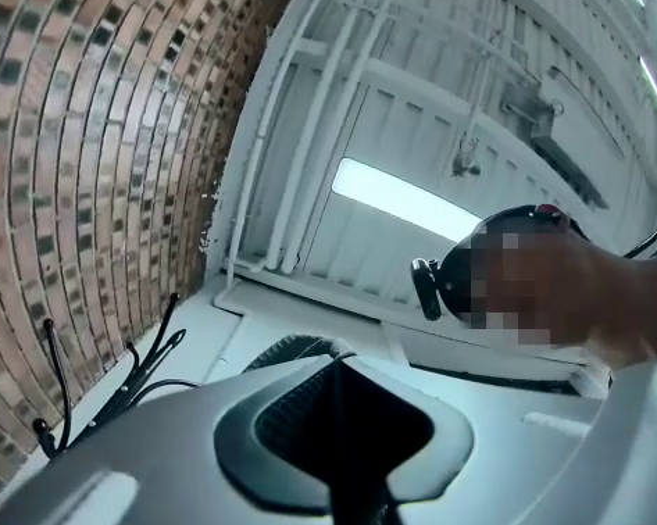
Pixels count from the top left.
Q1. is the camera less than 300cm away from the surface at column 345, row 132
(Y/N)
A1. Y

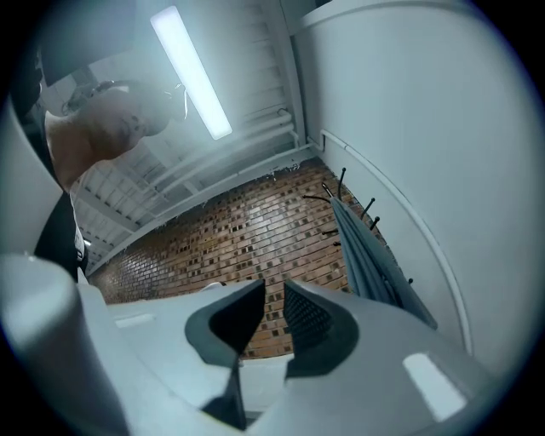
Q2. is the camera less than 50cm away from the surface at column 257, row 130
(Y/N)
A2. N

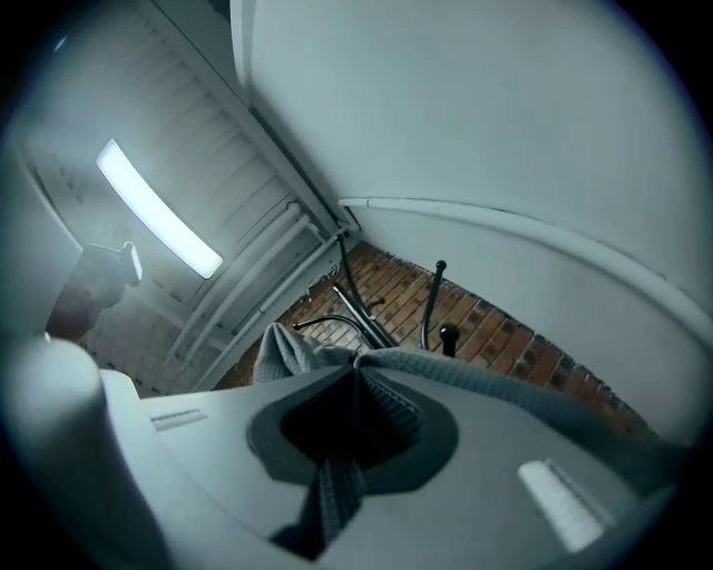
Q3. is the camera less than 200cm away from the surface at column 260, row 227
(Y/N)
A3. Y

